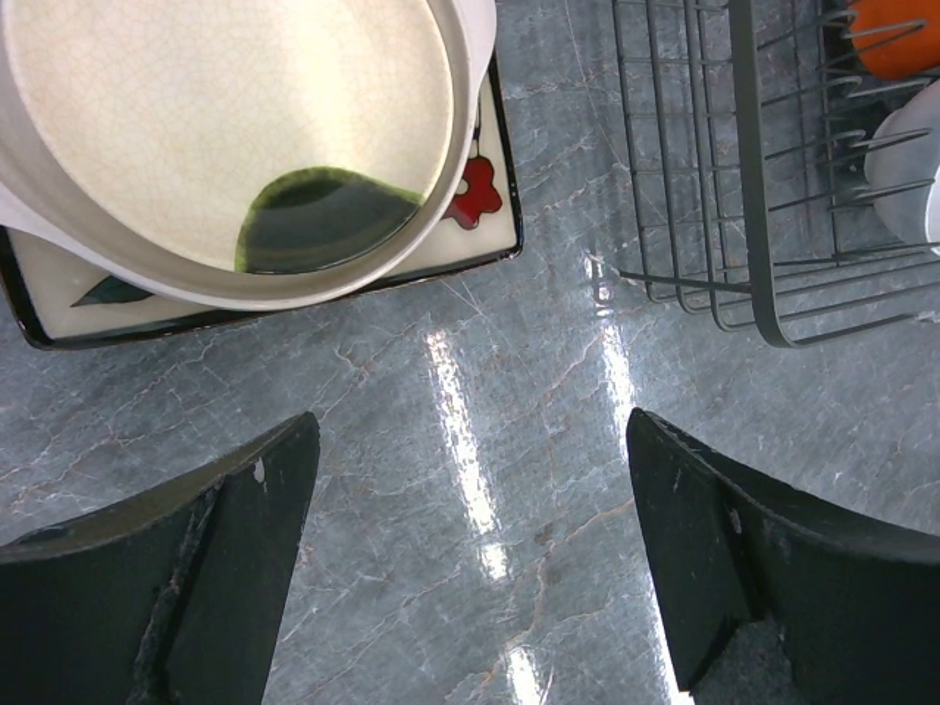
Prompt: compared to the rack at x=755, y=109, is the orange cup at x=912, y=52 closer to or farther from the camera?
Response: Farther.

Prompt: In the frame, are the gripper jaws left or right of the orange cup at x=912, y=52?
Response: Left.

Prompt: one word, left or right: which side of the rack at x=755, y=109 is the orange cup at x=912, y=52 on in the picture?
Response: Right.

